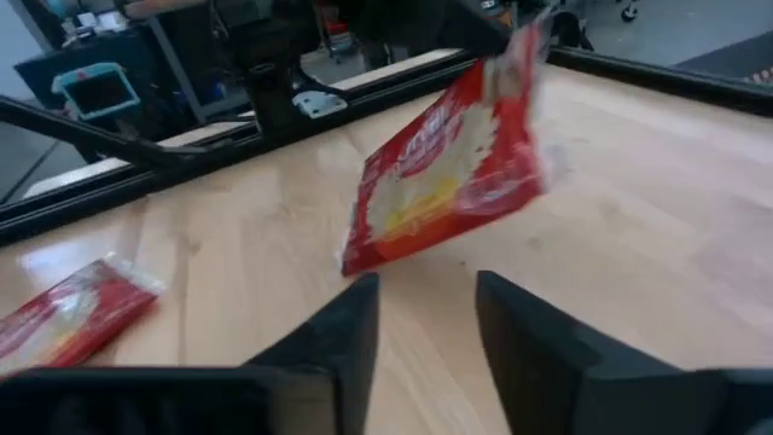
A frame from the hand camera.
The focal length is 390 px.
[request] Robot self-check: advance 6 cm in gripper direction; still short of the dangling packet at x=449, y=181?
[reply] Yes
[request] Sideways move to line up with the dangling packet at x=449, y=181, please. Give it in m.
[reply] right by 0.020
